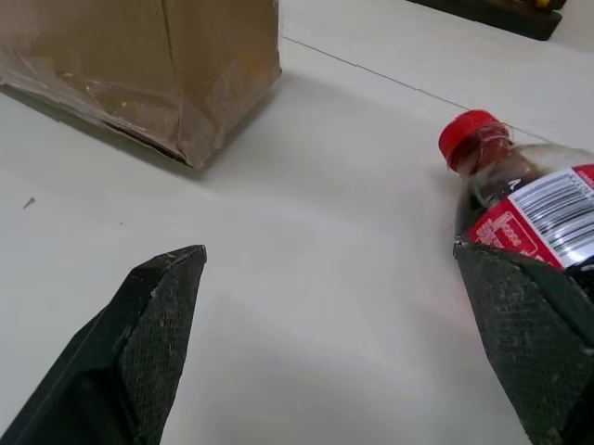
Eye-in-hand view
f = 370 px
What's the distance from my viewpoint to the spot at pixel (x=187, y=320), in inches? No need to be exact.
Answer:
3 inches
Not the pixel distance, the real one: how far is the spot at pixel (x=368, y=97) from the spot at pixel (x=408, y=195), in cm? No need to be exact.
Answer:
9 centimetres
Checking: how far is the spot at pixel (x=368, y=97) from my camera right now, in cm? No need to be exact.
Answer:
25 centimetres
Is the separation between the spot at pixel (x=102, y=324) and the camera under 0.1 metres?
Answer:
yes
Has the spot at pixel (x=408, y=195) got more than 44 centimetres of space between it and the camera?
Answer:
no
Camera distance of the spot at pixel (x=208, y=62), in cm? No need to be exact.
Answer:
17 centimetres
